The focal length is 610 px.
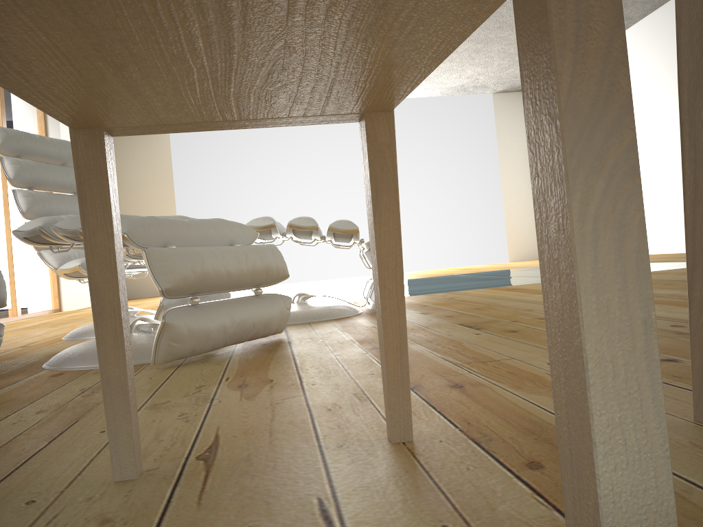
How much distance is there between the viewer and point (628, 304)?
0.30m

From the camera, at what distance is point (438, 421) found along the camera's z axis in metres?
0.80

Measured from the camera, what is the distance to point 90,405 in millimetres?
1131

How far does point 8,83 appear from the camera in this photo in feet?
1.59

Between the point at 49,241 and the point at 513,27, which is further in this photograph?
the point at 513,27

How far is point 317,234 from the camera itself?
2.39 meters

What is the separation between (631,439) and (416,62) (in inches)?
13.9

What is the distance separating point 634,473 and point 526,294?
8.28ft

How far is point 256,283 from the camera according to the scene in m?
1.83

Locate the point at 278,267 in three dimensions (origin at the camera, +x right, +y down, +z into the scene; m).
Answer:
(-0.23, 0.07, 1.88)

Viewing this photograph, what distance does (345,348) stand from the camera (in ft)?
5.14

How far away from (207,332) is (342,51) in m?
1.20

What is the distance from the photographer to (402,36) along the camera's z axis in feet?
1.52

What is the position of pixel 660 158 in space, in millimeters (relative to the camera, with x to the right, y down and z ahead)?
(3164, -886, 6239)

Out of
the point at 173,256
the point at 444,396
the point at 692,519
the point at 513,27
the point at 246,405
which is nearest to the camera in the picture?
the point at 692,519

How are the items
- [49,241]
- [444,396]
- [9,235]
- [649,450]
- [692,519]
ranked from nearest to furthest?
[649,450], [692,519], [444,396], [49,241], [9,235]

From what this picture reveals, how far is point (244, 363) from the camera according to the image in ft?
4.83

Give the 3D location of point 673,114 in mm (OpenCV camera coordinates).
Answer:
(3165, -1287, 5975)

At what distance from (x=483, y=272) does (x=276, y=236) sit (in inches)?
150

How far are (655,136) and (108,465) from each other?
665 centimetres

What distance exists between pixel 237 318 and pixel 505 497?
1.23m

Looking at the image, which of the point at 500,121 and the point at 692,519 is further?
the point at 500,121

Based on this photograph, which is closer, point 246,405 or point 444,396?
point 444,396
